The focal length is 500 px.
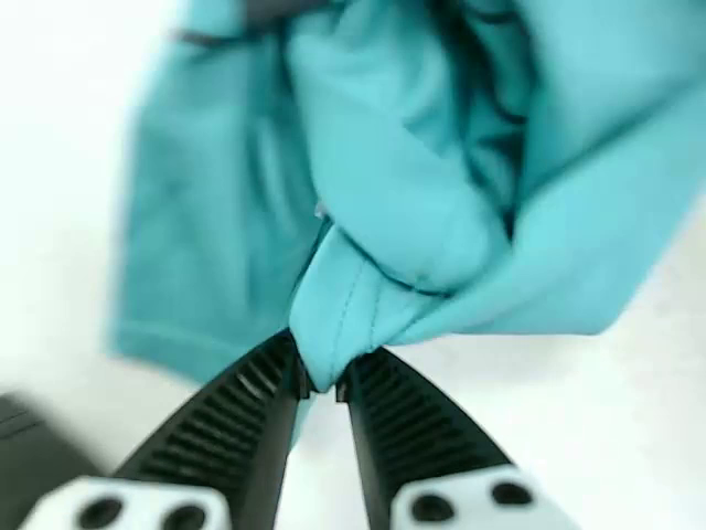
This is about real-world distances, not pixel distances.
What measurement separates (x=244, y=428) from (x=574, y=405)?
147 mm

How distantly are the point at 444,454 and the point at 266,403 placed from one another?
3.6cm

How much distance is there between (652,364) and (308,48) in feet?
0.54

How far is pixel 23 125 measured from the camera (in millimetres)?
197

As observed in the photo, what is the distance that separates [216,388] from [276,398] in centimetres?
1.2

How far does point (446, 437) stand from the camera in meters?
0.09

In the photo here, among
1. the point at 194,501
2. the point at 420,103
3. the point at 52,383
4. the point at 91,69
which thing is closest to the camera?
the point at 194,501

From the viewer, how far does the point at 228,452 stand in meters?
0.09

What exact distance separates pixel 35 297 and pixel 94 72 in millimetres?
103

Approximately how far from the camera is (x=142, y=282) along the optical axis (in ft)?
0.63

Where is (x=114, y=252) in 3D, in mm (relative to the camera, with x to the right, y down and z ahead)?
(-99, -6, 208)

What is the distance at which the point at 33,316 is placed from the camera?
225 millimetres

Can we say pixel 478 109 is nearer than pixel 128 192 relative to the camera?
Yes

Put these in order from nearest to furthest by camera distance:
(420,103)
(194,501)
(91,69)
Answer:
(194,501), (420,103), (91,69)

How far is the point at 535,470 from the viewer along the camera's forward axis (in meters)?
0.20

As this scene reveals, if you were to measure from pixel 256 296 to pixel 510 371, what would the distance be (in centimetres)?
10.1

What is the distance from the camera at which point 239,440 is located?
0.09m

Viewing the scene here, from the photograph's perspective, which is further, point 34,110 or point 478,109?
point 34,110

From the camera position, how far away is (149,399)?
22.7 centimetres

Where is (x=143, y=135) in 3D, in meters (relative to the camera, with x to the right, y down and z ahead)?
(-0.075, -0.047, 0.181)

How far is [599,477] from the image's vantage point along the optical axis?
0.20 m

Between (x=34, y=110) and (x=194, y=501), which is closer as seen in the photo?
(x=194, y=501)

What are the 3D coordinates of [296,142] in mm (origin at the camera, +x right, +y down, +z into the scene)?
(-19, -42, 170)
